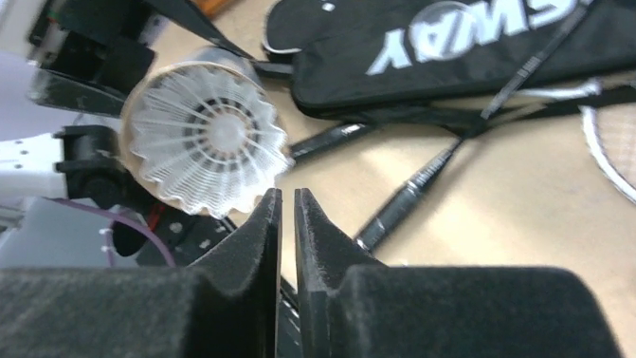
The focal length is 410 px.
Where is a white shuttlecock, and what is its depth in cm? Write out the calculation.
Pixel: (209, 139)
Endpoints: (156, 193), (258, 86)
Size in the image = √((258 - 156)² + (193 - 86)²) = 148 px
Real size ≈ 6.1 cm
Depth = focal length · real size / size in the image = 410 · 6.1 / 148 = 16.9 cm
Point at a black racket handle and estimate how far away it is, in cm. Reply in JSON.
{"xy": [338, 136], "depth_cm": 44.6}
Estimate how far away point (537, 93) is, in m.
0.360
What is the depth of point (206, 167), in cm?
17.8
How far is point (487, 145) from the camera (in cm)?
38.2
